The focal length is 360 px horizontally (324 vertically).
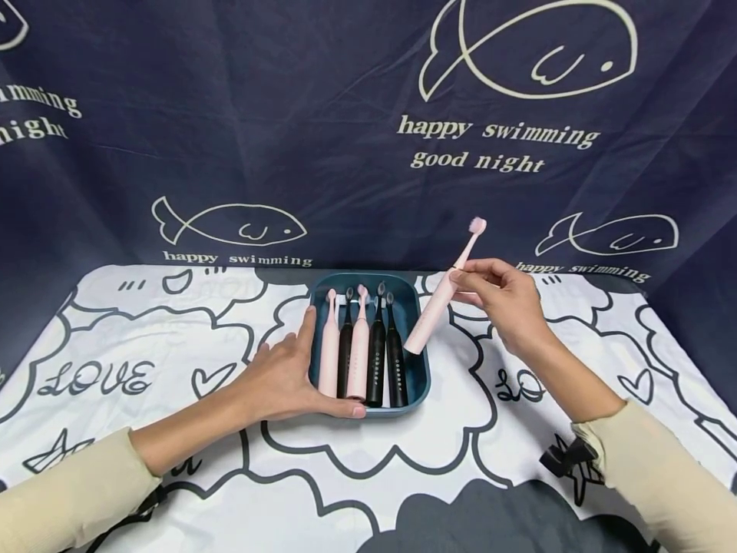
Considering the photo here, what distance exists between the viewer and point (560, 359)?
379 mm

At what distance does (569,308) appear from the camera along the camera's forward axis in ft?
2.097

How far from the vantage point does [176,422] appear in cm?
35.9

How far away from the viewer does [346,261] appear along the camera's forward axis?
2.146 feet

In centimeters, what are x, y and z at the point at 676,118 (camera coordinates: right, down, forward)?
(38.2, -21.8, 45.4)

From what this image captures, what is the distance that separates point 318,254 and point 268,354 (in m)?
0.247

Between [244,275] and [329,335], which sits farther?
[244,275]

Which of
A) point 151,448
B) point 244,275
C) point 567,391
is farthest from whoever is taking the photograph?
point 244,275

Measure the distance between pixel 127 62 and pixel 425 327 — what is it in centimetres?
46.7

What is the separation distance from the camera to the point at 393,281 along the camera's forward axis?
23.20 inches

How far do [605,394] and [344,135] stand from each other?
43.1 centimetres

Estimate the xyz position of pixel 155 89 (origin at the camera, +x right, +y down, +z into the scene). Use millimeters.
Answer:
(-234, -229, 394)

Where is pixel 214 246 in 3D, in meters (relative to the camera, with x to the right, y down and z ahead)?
(-0.266, -0.058, 0.616)

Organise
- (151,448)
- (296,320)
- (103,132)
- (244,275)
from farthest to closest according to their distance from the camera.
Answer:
(244,275) → (296,320) → (103,132) → (151,448)

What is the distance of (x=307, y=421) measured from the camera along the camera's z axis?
0.475m

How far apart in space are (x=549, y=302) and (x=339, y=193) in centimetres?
42.6

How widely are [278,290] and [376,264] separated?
0.185m

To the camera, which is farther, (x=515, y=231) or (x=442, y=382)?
(x=515, y=231)

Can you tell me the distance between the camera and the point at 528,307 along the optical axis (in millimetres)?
402

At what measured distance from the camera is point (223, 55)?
36.1 cm

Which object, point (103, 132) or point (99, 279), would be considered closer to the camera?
point (103, 132)

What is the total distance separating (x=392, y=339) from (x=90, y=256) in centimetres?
52.9

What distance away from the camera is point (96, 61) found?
376 mm
